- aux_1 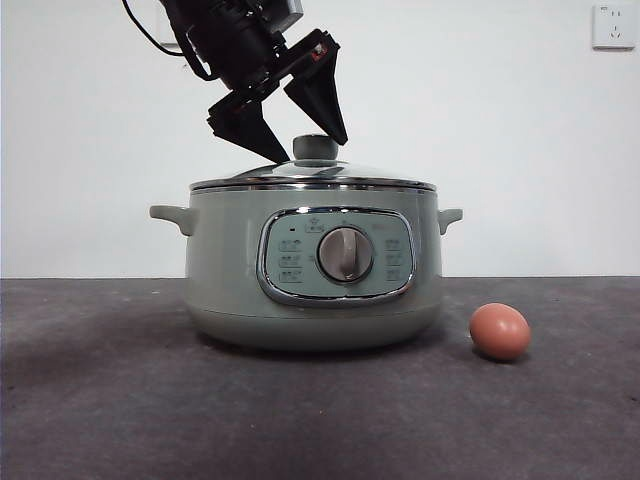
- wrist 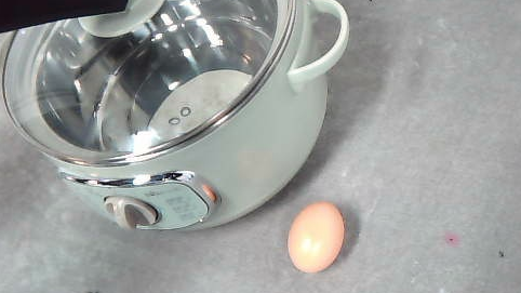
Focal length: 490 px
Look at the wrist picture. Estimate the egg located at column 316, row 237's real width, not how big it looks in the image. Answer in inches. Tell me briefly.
Close to 1.8 inches.
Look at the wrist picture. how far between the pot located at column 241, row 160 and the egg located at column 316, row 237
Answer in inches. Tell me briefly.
About 3.2 inches apart.
